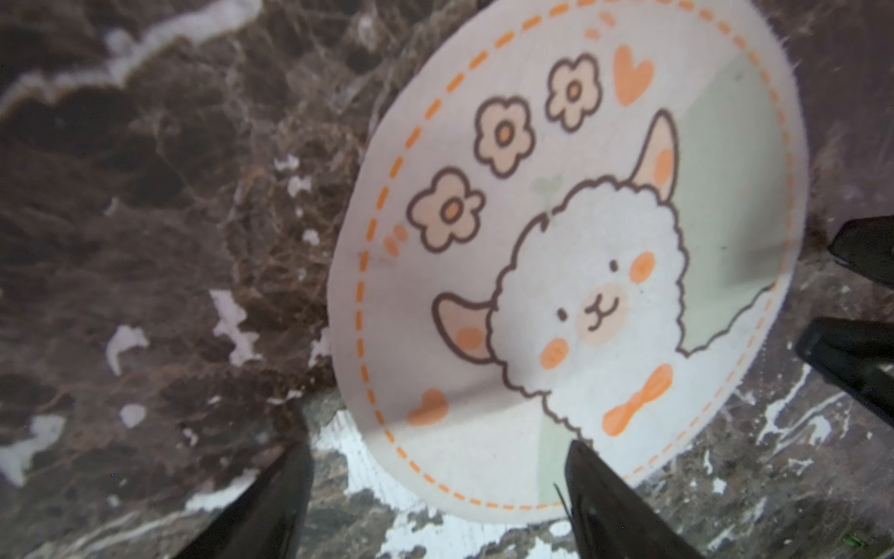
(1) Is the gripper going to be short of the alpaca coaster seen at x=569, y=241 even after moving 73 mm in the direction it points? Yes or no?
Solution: No.
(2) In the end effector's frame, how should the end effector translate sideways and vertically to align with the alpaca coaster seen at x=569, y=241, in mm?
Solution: 41 right, 53 up
